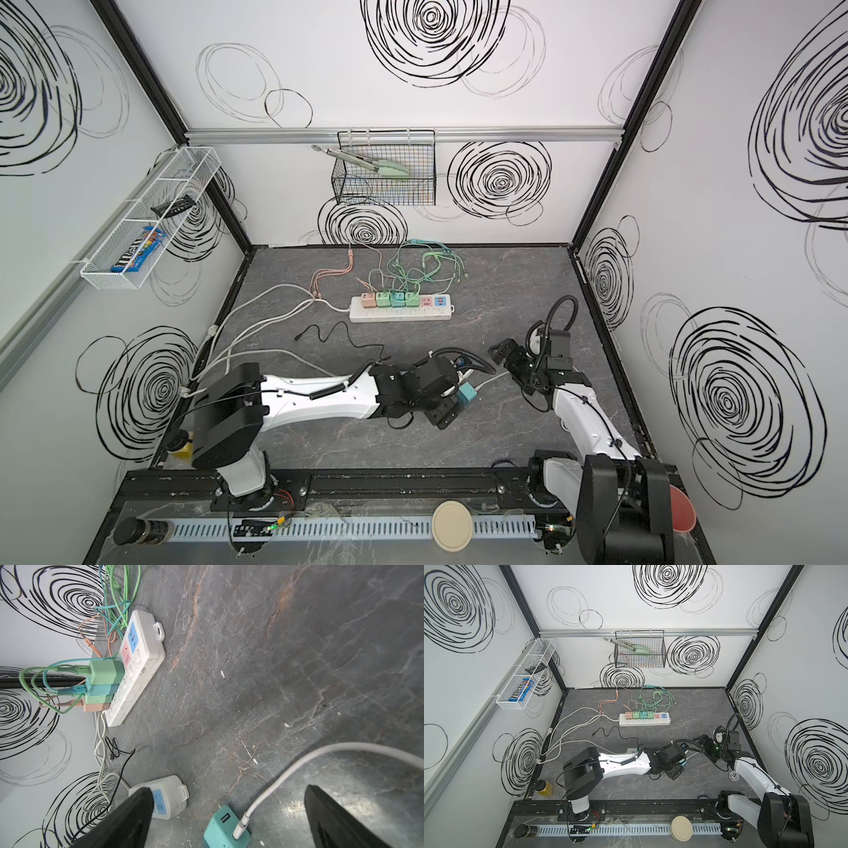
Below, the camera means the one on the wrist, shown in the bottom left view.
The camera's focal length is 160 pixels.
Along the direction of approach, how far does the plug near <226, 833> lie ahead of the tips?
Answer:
0.029 meters
